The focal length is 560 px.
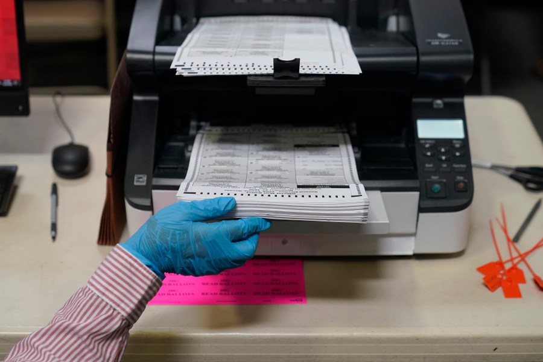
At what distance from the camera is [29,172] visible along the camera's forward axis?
1.06 m

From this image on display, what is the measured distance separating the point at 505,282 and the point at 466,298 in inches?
2.8

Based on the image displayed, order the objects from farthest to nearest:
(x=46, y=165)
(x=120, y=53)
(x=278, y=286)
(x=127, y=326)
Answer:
1. (x=120, y=53)
2. (x=46, y=165)
3. (x=278, y=286)
4. (x=127, y=326)

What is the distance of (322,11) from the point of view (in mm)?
1007

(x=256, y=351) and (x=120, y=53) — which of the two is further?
(x=120, y=53)

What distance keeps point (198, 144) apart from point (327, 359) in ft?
1.21

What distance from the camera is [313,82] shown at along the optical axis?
29.6 inches

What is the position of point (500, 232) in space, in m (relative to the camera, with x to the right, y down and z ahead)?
(0.38, 0.09, 0.94)

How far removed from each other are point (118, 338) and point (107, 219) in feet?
0.78

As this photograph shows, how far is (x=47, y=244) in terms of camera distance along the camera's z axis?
2.99 feet

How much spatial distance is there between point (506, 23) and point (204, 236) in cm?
301

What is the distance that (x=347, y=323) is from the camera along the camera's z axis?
0.77 metres

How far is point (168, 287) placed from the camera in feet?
2.72

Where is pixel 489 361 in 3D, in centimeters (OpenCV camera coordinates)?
(30, 25, 78)

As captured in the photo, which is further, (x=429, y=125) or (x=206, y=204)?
(x=429, y=125)

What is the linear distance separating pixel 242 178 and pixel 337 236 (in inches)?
6.8

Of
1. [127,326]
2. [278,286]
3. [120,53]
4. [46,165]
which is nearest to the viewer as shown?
[127,326]

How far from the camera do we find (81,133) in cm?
116

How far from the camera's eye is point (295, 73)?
750 millimetres

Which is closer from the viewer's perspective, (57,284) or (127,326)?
(127,326)

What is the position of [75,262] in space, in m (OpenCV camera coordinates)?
(-0.31, 0.13, 0.88)

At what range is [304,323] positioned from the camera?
2.53ft

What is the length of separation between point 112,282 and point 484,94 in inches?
83.5
